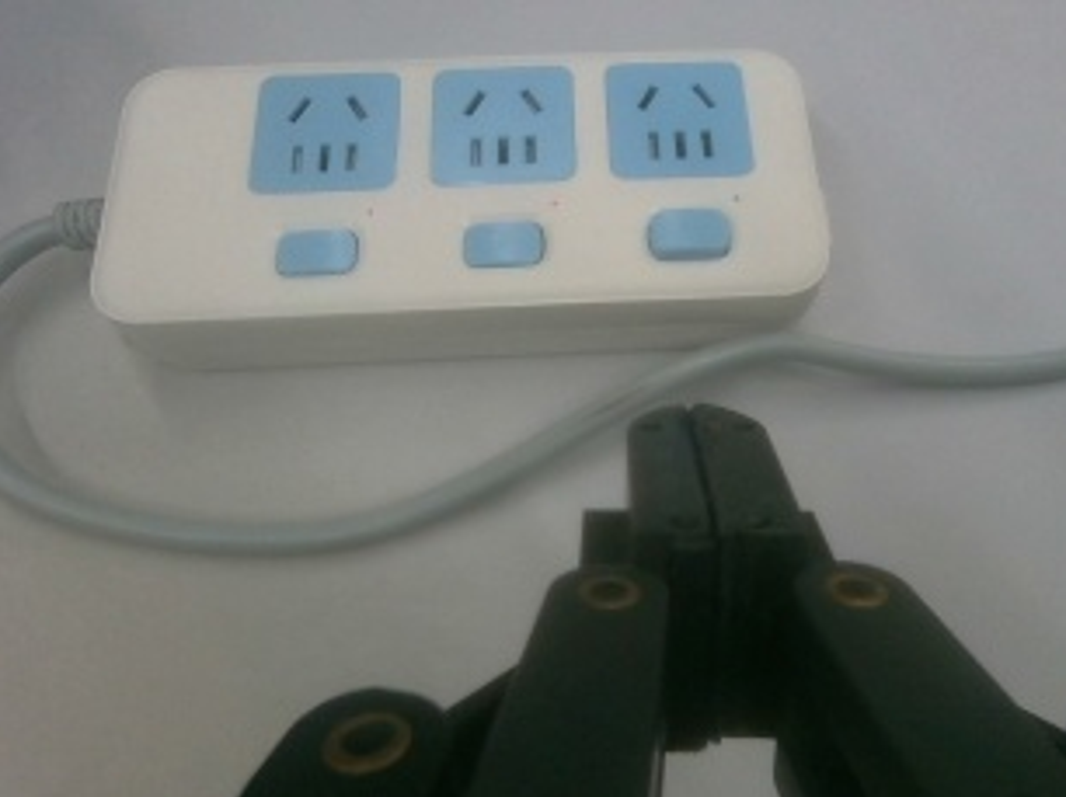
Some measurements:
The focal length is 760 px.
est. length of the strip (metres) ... 0.164
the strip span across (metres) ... 0.072
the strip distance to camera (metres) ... 0.175
